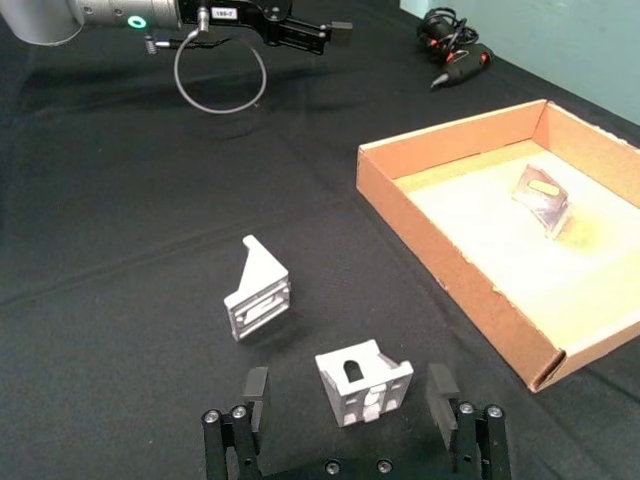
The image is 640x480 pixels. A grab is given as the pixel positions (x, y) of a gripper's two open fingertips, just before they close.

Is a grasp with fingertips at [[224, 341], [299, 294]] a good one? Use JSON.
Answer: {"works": true}

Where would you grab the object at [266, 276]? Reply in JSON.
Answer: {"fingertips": [[192, 331], [301, 269]]}

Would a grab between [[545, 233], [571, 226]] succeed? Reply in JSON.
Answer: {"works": true}

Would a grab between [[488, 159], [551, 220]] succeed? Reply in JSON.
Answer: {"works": false, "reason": "finger_hits_object"}

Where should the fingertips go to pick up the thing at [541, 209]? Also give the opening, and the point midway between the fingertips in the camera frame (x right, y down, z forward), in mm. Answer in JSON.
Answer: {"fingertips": [[506, 177], [578, 246]], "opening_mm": 83, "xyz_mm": [170, -25, 302]}

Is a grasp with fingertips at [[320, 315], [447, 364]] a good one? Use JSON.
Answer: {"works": false, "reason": "slips"}

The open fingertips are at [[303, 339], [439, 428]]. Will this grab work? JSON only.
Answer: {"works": true}

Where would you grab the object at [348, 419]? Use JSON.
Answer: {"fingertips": [[304, 392], [410, 359]]}

